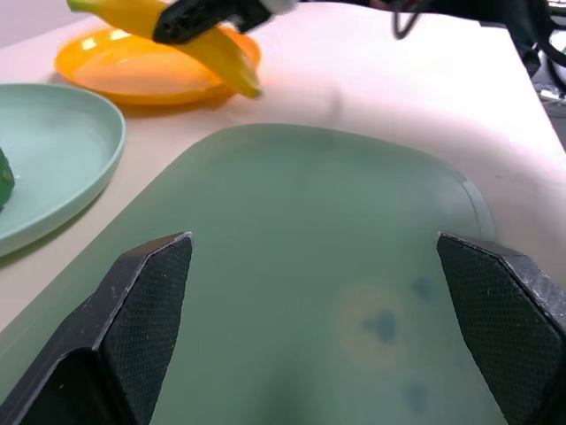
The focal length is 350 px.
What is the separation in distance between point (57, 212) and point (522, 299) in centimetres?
21.3

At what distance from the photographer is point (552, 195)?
24.3cm

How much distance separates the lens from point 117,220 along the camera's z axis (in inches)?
8.21

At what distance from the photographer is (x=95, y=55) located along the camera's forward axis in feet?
1.237

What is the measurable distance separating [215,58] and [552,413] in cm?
30.5

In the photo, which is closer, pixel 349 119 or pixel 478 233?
pixel 478 233

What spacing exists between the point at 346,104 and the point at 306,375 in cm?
26.0

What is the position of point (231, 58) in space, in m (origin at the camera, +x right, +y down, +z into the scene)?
(-0.044, -0.133, 0.297)

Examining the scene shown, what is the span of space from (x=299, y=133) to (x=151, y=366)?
9.27 inches

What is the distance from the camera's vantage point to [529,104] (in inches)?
13.92

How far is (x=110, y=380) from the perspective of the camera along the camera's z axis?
58 millimetres

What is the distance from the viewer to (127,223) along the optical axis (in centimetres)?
20.6

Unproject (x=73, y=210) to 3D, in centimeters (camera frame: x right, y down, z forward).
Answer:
(-12.3, -0.2, 20.3)

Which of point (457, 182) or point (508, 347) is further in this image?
point (457, 182)

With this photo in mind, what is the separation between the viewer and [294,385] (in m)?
0.139

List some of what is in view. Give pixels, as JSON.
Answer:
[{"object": "orange plate", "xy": [116, 74]}]

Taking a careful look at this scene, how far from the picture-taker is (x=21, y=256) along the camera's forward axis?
0.190 meters

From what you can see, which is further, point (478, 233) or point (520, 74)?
point (520, 74)
